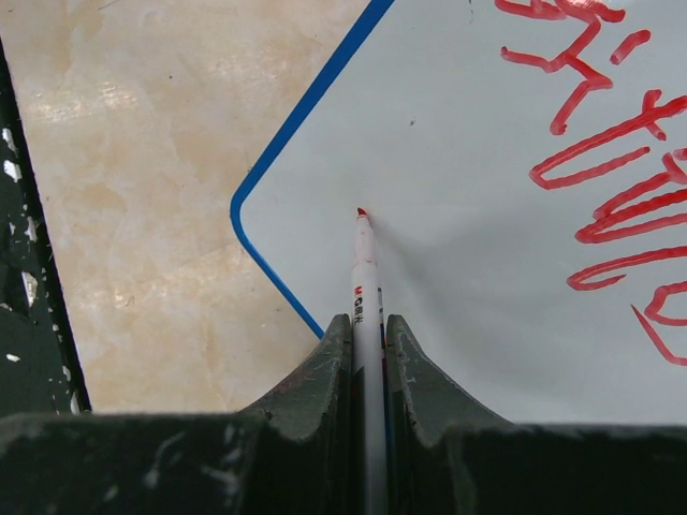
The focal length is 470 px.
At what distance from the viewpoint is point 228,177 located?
260mm

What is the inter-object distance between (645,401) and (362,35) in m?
0.155

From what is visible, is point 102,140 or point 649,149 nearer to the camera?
point 649,149

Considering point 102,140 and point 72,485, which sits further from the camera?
point 102,140

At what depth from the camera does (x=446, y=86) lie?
0.460 feet

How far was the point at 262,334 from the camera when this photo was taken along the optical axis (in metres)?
0.257

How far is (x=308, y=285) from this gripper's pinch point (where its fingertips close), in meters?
0.078

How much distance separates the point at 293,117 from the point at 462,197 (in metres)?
0.073

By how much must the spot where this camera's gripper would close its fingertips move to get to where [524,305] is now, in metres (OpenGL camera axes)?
(0.054, 0.005, -0.011)

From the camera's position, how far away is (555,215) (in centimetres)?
13.9

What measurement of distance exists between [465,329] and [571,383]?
4.3cm

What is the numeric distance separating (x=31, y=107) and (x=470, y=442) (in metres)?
0.297

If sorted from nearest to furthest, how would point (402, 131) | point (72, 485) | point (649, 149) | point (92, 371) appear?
point (72, 485) → point (649, 149) → point (402, 131) → point (92, 371)

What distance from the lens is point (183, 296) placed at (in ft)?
0.839

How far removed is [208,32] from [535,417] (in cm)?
25.6

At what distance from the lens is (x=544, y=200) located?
0.139 meters

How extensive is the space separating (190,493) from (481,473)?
0.019 m

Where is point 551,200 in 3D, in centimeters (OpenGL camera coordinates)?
(6.4, 1.8, -13.7)

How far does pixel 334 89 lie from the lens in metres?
0.164

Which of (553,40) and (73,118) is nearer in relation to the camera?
(553,40)

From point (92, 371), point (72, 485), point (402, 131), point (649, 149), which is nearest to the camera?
point (72, 485)

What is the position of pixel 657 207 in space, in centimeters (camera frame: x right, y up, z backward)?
(8.8, 1.4, -12.1)

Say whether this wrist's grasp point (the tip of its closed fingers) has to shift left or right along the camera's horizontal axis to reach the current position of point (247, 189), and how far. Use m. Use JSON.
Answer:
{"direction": "left", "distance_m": 0.053}

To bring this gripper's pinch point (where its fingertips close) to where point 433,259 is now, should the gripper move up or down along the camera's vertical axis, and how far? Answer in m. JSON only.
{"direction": "up", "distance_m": 0.021}

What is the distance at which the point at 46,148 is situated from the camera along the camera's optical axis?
25.6 centimetres

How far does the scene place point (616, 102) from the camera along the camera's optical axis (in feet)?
0.381

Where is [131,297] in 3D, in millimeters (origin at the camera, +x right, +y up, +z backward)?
(-111, -21, -254)
